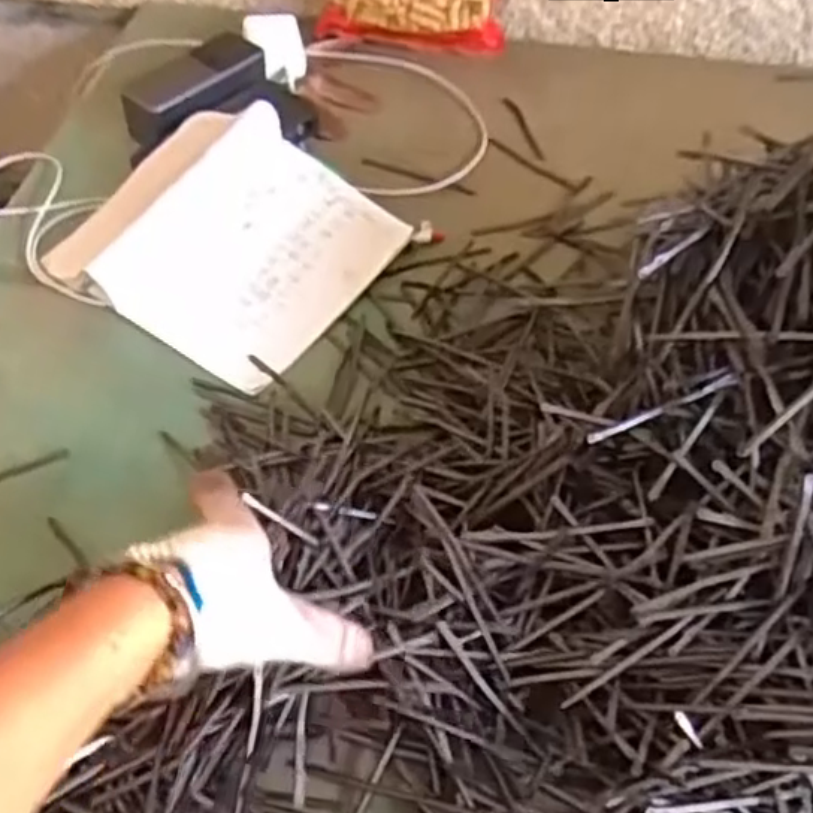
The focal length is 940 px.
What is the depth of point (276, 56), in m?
0.886
